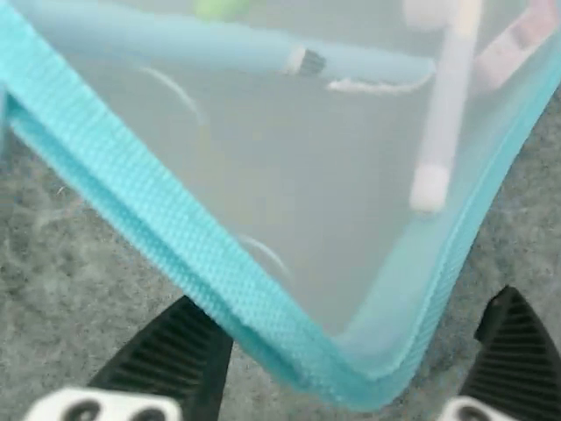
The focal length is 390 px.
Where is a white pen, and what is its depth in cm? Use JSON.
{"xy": [442, 115], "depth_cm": 16.7}
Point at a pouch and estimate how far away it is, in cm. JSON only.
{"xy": [288, 203], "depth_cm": 16.1}
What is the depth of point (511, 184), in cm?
19.4
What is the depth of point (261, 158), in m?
0.16
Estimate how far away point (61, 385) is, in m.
0.17
